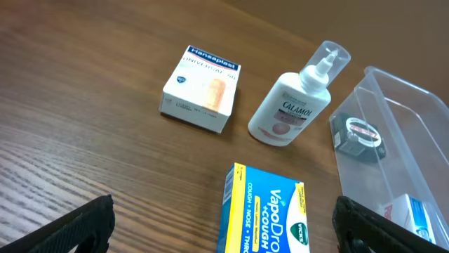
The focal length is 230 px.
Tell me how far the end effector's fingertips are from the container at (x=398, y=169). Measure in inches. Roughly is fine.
8

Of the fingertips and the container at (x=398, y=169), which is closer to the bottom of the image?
the fingertips

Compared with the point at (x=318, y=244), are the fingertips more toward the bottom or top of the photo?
top

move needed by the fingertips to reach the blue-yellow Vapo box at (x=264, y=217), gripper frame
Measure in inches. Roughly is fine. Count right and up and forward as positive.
(1, -4, 3)

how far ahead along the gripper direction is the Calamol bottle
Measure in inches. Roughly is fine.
6

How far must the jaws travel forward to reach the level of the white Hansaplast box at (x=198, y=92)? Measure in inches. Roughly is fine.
7

